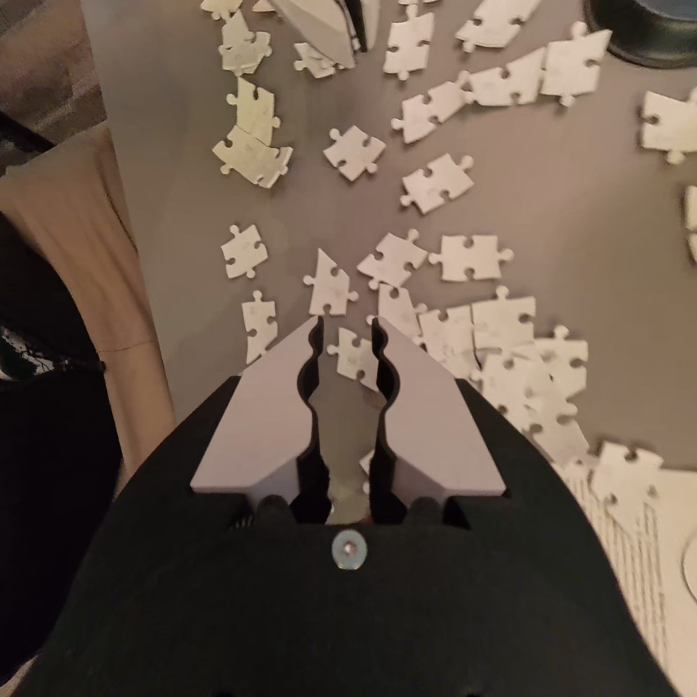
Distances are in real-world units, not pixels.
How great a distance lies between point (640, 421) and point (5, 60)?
2.427 metres

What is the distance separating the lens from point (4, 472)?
16.8 centimetres

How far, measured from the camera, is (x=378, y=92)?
0.179m

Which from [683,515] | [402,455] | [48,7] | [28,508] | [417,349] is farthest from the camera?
[48,7]

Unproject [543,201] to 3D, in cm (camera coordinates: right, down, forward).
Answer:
(10.4, -7.8, 15.5)

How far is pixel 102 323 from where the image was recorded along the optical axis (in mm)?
238

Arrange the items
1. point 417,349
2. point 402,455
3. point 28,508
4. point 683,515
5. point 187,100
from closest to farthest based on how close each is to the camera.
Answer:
point 402,455 < point 417,349 < point 683,515 < point 28,508 < point 187,100

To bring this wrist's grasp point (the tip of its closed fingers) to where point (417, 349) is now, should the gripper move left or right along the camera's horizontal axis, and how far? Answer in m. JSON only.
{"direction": "right", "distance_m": 0.025}

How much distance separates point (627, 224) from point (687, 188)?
0.092 ft

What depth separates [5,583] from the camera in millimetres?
171

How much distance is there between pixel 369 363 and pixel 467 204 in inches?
4.15

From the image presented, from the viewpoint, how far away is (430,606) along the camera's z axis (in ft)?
0.142

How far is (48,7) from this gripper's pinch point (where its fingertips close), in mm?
2211

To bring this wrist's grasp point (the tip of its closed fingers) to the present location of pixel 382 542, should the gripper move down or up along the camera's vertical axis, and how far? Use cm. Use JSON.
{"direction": "down", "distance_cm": 4.8}

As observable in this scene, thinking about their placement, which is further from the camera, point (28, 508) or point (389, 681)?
point (28, 508)

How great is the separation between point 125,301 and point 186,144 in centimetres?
13.2

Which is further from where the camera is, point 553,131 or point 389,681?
point 553,131

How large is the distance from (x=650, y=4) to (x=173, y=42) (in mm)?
290

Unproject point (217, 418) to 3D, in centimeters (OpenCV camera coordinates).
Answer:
(-3.5, 1.9, 7.9)

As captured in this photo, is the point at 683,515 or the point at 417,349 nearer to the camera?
the point at 417,349

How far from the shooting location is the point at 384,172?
0.579ft

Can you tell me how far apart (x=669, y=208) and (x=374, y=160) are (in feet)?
0.498

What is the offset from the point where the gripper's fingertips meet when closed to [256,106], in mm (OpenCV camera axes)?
(-61, -143, 38)

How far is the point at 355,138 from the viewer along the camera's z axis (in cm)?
18.0

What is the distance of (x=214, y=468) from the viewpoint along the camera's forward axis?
2.61 inches

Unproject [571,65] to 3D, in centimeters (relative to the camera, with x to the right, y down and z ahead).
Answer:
(11.6, -14.7, 15.2)

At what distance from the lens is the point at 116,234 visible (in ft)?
0.814
